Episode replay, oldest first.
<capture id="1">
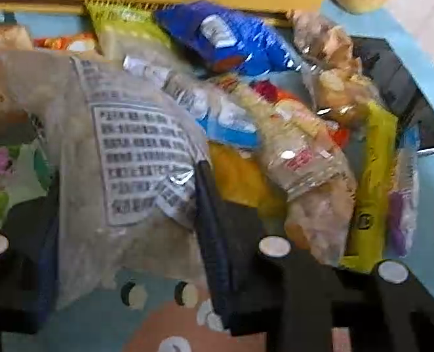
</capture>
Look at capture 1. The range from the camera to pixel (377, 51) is 407 mm.
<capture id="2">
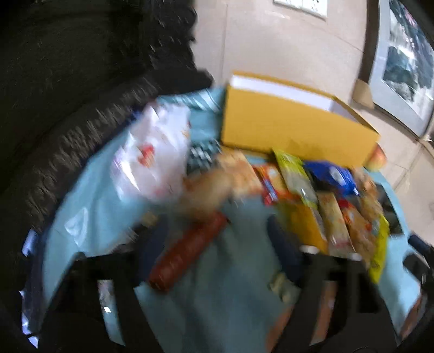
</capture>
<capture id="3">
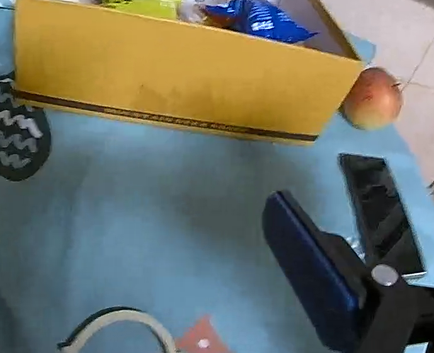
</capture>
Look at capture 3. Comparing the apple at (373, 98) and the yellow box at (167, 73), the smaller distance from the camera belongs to the yellow box.
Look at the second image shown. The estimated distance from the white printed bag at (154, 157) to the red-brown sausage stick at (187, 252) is 126 mm.
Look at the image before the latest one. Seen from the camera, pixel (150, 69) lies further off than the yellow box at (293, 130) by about 128 mm.
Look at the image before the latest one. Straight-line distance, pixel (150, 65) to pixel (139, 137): 329 mm.
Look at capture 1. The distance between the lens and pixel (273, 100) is 302 mm.
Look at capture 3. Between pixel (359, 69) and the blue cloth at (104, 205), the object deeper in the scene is pixel (359, 69).
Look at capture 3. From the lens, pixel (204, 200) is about 345 mm away.
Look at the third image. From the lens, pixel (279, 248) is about 110 mm away.
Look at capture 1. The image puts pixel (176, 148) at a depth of 103 mm.
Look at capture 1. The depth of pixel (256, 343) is 224 mm.
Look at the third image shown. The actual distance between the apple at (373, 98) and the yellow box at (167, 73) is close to 267 mm.
